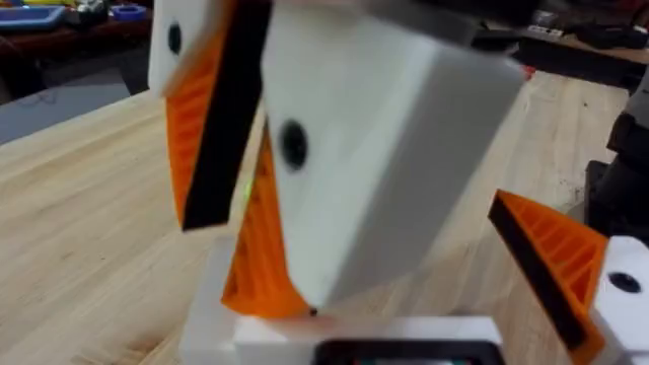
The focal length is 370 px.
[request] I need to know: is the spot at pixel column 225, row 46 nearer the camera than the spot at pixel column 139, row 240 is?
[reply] Yes
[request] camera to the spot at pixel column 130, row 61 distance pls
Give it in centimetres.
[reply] 238.3
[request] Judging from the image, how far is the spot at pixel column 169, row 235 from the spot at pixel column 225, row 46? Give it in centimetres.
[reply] 32.0
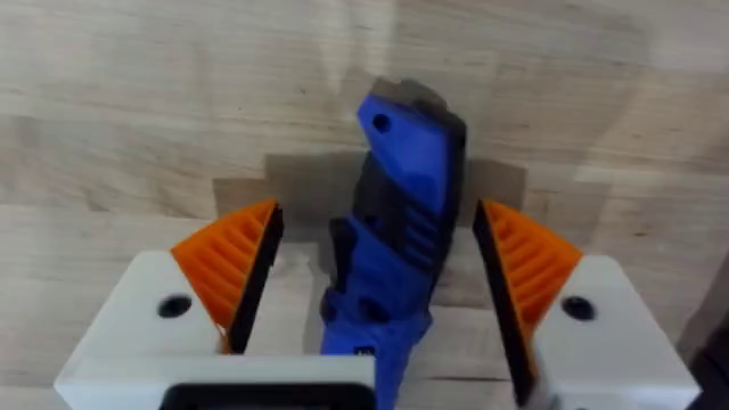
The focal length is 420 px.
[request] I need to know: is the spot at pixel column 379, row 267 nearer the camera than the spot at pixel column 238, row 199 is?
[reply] Yes
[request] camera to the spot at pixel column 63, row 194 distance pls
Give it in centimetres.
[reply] 20.8
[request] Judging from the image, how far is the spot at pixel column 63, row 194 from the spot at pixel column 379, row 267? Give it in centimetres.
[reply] 16.3
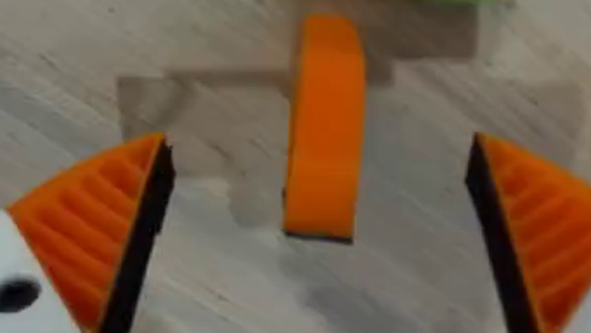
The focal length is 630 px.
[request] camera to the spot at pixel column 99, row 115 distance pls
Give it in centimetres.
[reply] 25.5
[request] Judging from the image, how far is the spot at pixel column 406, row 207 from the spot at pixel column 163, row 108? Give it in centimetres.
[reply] 11.0
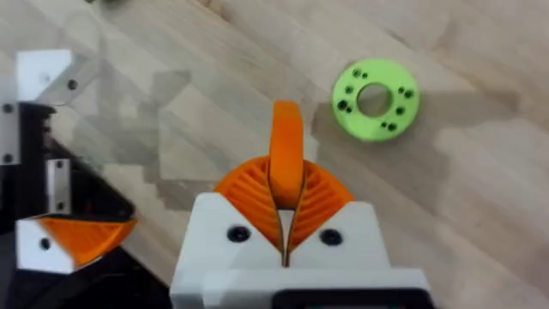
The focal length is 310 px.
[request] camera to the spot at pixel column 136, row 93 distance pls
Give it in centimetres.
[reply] 43.2
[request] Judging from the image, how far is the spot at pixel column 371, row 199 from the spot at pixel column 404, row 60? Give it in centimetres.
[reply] 16.1
